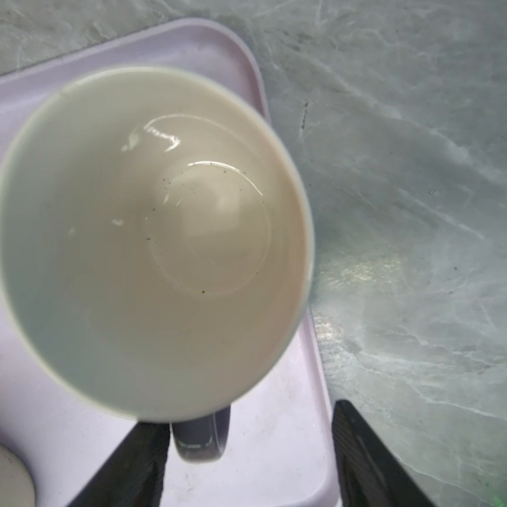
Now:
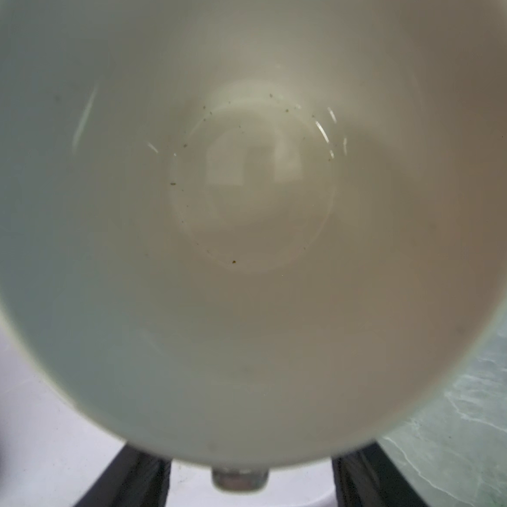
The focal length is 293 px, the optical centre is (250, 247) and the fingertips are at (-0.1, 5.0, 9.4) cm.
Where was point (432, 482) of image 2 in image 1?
[415, 467]
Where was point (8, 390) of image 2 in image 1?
[41, 423]
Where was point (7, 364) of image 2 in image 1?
[39, 400]
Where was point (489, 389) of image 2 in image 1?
[445, 372]
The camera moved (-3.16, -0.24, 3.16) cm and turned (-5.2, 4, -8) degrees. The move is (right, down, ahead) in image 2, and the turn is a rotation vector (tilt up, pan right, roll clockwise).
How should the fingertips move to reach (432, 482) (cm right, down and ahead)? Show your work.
Same point in image 1: (415, 467)
Lens distortion: small
Corrected for the turn = (415, 467) rotated by (5.2, -4, 8) degrees = (353, 439)
Shift in x = 353 - 432 = -79 px
Pixels from centre = 353 - 250 = 103 px
Depth = (focal length · move right - pixels from centre · move ahead) / shift = (293 · (-3.16) - 103 · 3.16) / (-79) = (-925.88 - 325.48) / (-79) = -1251.36 / (-79) = 15.8 cm
Right of the camera ≈ 9.8 cm
Down from the camera ≈ 11.9 cm
From the fingertips = (right, down, depth) - fingertips = (9.8, 11.9, 15.8) - (-0.1, 5.0, 9.4) = (9.9, 6.9, 6.4) cm
Between the fingers? no
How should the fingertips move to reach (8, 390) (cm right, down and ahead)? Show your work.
Same point in image 1: (41, 423)
Lens distortion: small, but non-square pixels can throw off triangulation
Estimated depth ≈ 15.1 cm
Right of the camera ≈ -12.5 cm
Down from the camera ≈ 6.9 cm
From the fingertips = (right, down, depth) - fingertips = (-12.5, 6.9, 15.1) - (-0.1, 5.0, 9.4) = (-12.4, 1.9, 5.7) cm
Between the fingers? no
